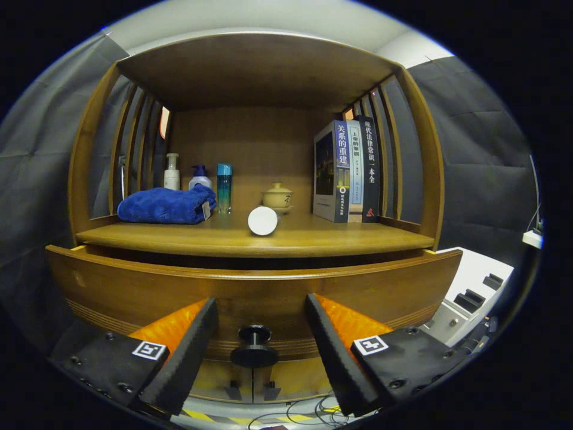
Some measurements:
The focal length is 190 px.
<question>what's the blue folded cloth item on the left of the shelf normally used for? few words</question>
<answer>Drying hands or body</answer>
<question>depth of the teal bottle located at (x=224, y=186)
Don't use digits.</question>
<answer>fifty centimetres</answer>
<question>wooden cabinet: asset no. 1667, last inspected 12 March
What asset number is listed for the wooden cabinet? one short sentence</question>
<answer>The wooden cabinet's asset number is 1667.</answer>
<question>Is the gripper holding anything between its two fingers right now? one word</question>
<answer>No</answer>
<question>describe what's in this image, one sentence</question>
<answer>A two-fingered gripper faces a wooden cabinet whose shelf holds a blue towel, some bottles, a small lidded pot, a white round object and upright books, with a drawer below.</answer>
